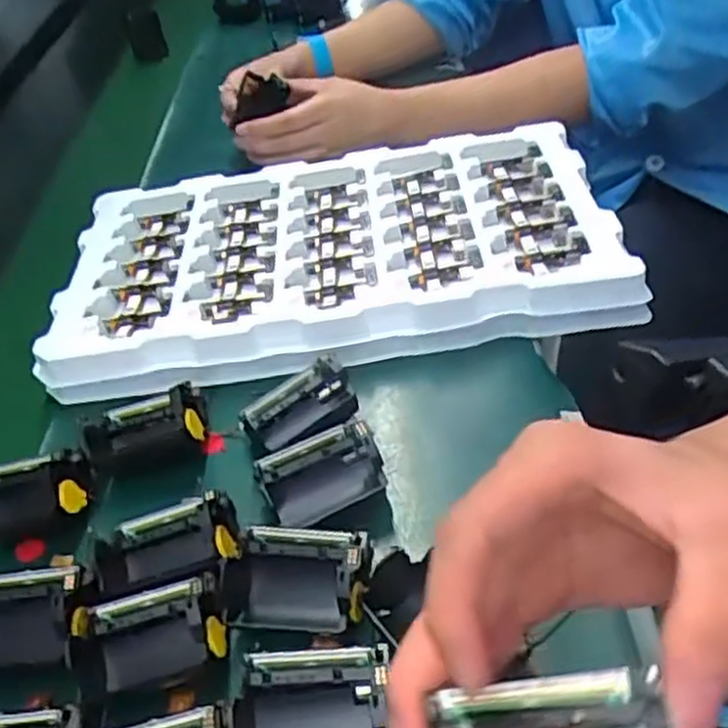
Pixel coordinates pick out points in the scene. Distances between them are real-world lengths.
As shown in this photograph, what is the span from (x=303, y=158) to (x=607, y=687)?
0.605 meters

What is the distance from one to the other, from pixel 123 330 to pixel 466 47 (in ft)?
1.846

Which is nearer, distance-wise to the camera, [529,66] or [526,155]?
[526,155]

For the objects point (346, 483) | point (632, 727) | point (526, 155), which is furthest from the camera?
point (526, 155)

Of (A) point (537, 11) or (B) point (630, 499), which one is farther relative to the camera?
(A) point (537, 11)

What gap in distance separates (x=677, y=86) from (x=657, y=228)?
0.230 m

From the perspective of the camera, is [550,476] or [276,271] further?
[276,271]

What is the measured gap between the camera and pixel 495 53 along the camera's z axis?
93.0 centimetres

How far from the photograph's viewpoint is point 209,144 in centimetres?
84.2

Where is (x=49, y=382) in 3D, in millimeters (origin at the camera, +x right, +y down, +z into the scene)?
(-226, 13, 553)

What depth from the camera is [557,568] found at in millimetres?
268

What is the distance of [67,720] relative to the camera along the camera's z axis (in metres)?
0.348

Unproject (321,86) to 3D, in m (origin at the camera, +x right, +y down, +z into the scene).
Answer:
(-0.041, -0.269, 0.748)

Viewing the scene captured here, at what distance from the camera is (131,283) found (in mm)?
622

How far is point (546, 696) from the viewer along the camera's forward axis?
0.226 meters

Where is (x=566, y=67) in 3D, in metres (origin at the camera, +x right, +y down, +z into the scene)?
(0.202, -0.297, 0.770)

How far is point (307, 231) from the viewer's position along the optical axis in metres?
0.641

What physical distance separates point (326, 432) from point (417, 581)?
0.110 m

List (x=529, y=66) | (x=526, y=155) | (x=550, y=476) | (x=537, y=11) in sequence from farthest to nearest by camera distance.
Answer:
(x=537, y=11), (x=529, y=66), (x=526, y=155), (x=550, y=476)

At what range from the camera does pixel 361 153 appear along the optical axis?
69.3 centimetres

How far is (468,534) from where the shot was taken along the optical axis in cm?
22.3

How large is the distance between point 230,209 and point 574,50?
1.227 ft

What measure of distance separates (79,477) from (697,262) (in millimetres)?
683
